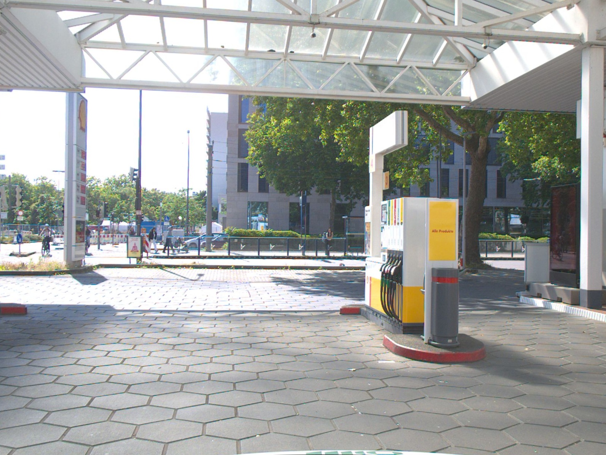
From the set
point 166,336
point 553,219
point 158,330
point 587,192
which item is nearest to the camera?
point 166,336

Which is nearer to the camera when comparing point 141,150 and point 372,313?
point 372,313

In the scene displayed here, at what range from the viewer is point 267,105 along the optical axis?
27223mm

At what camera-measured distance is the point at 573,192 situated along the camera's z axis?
12.7 m

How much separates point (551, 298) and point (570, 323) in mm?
2564

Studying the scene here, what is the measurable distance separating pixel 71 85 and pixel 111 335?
8.86 m

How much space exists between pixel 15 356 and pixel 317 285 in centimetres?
1152

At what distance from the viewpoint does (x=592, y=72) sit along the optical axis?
456 inches

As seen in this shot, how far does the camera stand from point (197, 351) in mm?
7810

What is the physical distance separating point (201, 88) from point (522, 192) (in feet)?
199

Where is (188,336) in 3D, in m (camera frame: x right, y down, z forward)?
(-1.63, 1.48, 8.80)

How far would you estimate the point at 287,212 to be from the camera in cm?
7423

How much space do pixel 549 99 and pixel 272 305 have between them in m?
9.46

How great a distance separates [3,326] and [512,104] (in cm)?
1376

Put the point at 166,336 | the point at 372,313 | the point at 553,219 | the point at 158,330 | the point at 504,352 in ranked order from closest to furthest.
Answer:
1. the point at 504,352
2. the point at 166,336
3. the point at 158,330
4. the point at 372,313
5. the point at 553,219

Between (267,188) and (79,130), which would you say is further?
(267,188)

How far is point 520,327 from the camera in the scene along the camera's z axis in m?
9.85

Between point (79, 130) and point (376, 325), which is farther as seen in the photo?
point (79, 130)

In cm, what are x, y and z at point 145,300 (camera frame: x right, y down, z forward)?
(-337, 148, 1320)

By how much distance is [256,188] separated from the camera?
73.9m

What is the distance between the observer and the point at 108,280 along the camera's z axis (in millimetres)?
18121

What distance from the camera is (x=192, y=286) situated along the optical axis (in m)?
17.2

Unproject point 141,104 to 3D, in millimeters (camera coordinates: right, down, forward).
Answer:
(-6995, -5090, 26660)
